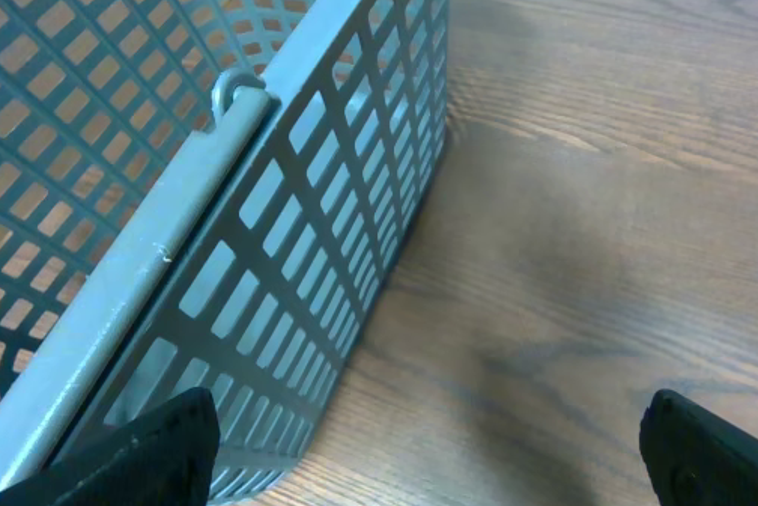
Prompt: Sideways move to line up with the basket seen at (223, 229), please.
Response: For the basket seen at (223, 229): 5.6 cm left.

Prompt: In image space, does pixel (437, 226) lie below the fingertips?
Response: No.

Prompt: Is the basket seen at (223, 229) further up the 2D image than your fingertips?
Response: Yes.

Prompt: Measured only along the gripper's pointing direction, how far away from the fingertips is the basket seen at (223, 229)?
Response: Roughly 5.3 cm.

